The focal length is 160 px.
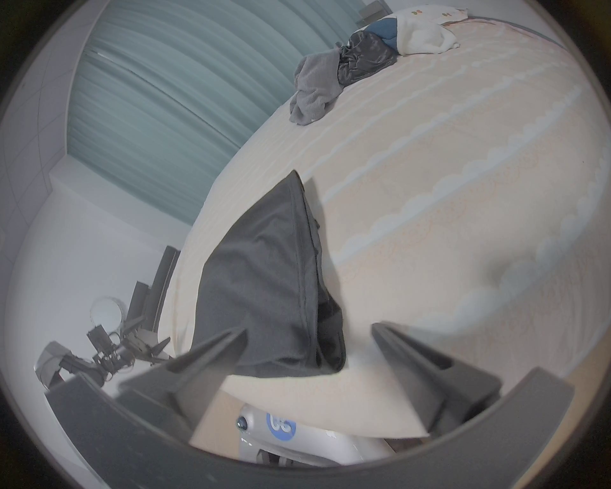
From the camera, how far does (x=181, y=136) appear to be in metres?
1.223

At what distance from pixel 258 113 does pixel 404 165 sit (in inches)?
62.55

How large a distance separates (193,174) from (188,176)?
0.084 metres

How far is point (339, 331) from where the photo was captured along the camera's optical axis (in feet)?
0.341

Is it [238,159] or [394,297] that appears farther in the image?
[238,159]

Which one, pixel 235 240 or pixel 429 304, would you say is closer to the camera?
pixel 429 304

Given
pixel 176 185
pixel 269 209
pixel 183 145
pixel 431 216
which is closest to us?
pixel 431 216

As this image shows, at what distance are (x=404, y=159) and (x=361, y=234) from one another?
8.3 centimetres

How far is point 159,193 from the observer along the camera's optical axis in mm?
1744

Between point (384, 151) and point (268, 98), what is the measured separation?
1.518 m

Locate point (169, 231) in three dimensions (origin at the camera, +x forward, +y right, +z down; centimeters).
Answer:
(201.6, -202.2, -18.7)

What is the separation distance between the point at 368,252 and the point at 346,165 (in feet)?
0.380

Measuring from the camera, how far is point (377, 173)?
0.469 feet

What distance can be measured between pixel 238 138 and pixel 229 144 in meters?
0.123

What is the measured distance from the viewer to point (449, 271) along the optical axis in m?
0.075

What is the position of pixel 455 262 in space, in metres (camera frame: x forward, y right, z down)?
(0.074, 0.087, 0.010)

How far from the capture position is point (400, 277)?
0.095 meters

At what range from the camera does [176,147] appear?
1304mm

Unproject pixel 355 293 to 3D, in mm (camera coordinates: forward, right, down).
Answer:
(112, 36, 34)

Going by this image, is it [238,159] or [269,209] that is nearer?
[269,209]

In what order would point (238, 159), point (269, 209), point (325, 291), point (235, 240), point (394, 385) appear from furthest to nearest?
point (238, 159) → point (235, 240) → point (269, 209) → point (325, 291) → point (394, 385)

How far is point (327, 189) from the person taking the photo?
0.185 metres

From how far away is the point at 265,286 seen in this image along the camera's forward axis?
0.168 metres
